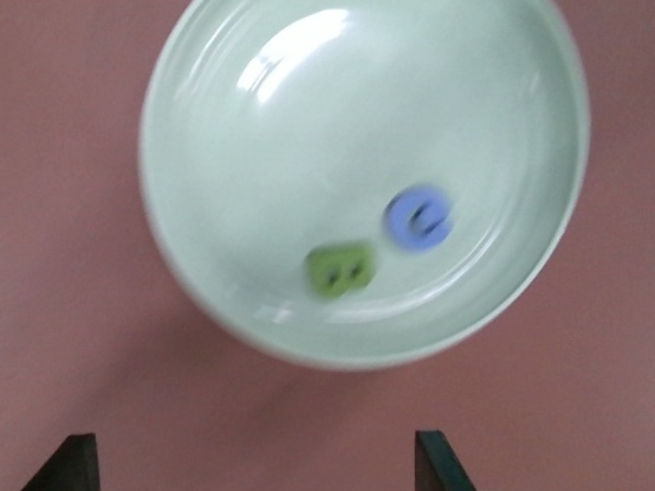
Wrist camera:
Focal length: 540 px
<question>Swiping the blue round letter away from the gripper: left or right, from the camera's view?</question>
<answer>Right</answer>
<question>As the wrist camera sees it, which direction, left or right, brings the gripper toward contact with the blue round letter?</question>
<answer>Right</answer>
